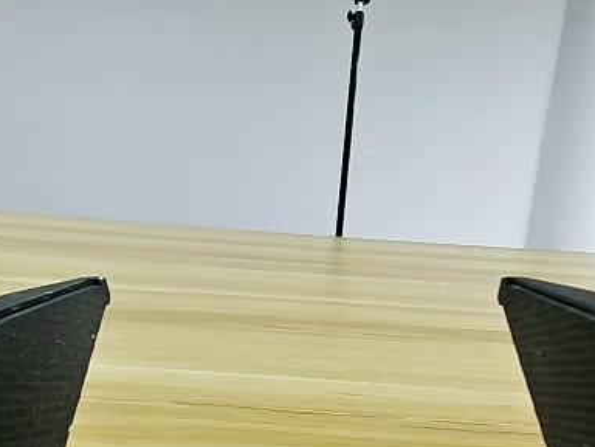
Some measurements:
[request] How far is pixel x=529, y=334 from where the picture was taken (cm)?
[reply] 8.8 centimeters
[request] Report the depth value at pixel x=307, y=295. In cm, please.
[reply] 50.1 centimeters
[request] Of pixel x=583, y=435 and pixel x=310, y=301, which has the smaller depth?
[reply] Pixel x=583, y=435
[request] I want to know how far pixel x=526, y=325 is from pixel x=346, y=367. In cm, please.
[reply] 24.6 centimeters
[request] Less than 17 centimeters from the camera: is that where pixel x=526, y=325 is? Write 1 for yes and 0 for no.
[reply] 1
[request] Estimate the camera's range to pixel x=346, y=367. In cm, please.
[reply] 32.2 centimeters
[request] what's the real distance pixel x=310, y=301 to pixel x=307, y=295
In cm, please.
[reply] 2.0 centimeters
